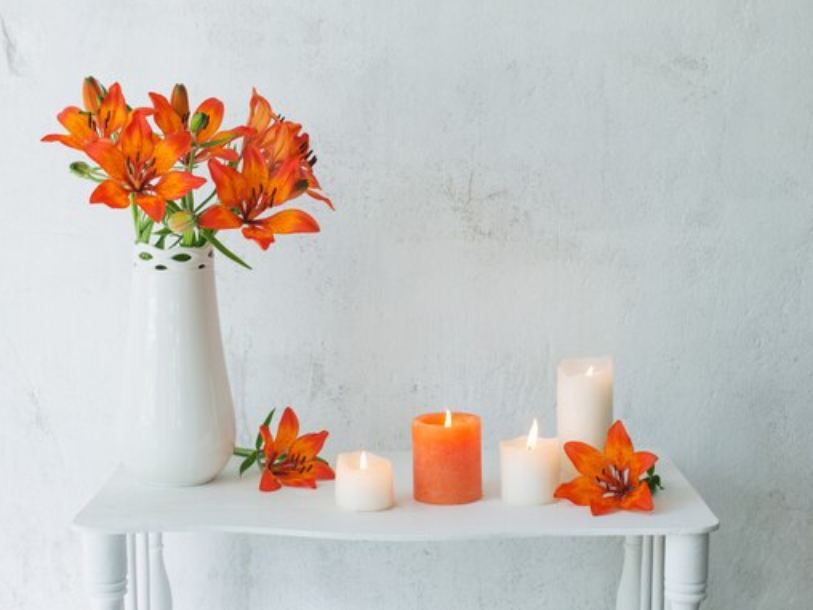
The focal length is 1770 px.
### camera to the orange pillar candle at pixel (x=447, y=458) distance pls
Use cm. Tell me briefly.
Approximately 198 centimeters.

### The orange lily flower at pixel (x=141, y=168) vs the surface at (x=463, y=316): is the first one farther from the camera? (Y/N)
N

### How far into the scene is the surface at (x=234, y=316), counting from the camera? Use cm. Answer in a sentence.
It's 228 centimeters away.

